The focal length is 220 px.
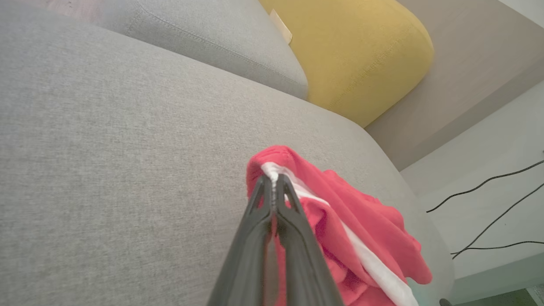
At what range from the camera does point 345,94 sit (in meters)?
0.727

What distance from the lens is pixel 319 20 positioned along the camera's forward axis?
0.814 meters

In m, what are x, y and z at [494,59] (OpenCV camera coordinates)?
(0.711, -0.301, 0.655)

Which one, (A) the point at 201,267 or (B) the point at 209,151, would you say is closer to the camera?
(A) the point at 201,267

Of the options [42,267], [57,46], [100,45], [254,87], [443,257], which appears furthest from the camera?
[443,257]

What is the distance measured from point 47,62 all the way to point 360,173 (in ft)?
1.427

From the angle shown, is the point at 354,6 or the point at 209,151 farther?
the point at 354,6

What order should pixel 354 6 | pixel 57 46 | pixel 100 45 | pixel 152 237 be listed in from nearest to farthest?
pixel 152 237 < pixel 57 46 < pixel 100 45 < pixel 354 6

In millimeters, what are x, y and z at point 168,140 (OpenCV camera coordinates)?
(-93, -11, 193)

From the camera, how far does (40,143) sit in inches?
5.25

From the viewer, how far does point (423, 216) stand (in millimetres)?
501

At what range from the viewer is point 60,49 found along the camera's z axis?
0.621 ft

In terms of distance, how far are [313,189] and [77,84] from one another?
20.9 centimetres

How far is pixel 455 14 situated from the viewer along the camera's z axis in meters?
0.749

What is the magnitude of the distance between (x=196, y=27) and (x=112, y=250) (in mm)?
492

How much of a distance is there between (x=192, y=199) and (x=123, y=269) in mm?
64

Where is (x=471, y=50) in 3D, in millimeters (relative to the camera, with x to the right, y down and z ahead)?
(676, -347, 702)

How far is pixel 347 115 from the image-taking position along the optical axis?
0.802 metres

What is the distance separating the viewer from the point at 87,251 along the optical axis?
116 millimetres

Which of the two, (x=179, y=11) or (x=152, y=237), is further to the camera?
(x=179, y=11)

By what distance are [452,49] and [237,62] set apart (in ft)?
2.520

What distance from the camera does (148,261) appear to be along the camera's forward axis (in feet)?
0.427

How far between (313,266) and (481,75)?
957 millimetres
